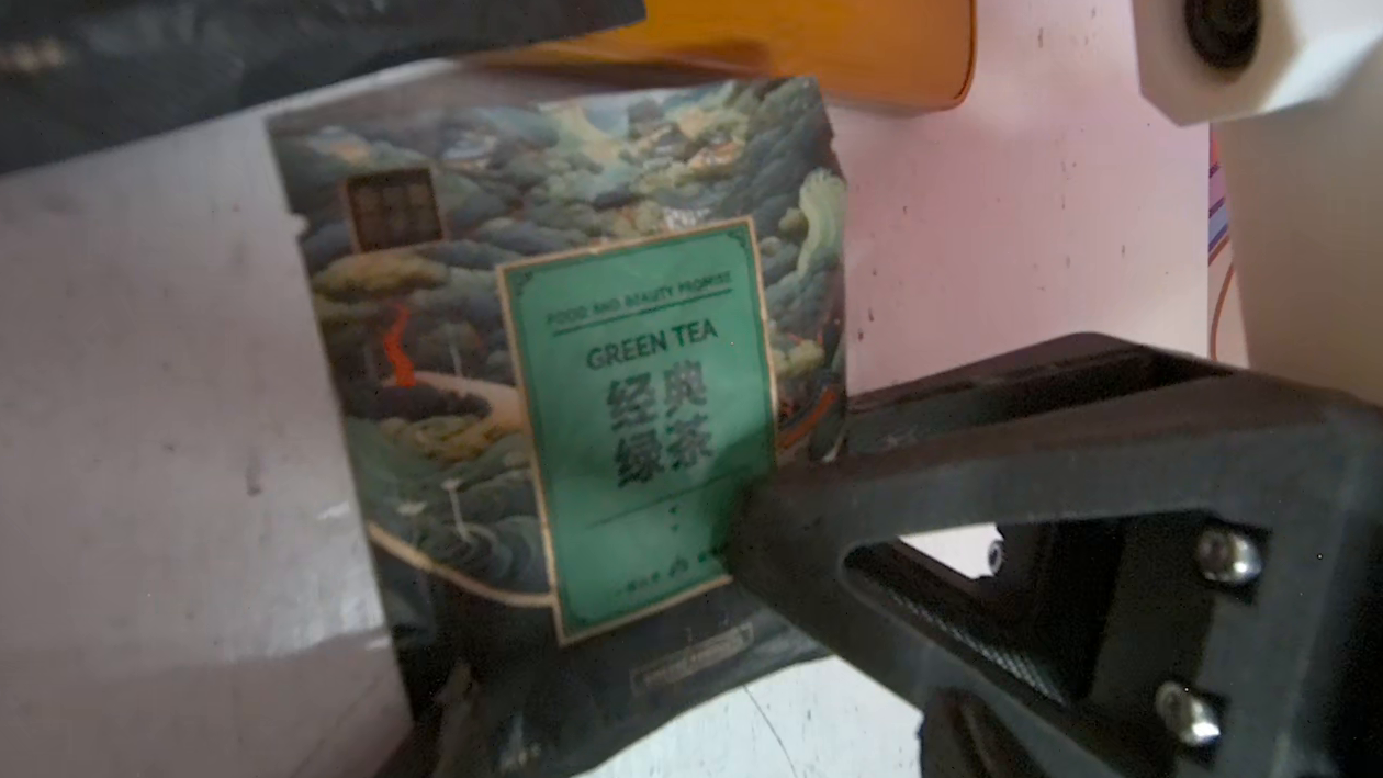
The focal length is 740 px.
Let's figure out how wide the green label located at 637,327 is. Tell me briefly.
Answer:
Approximately 3.5 centimeters.
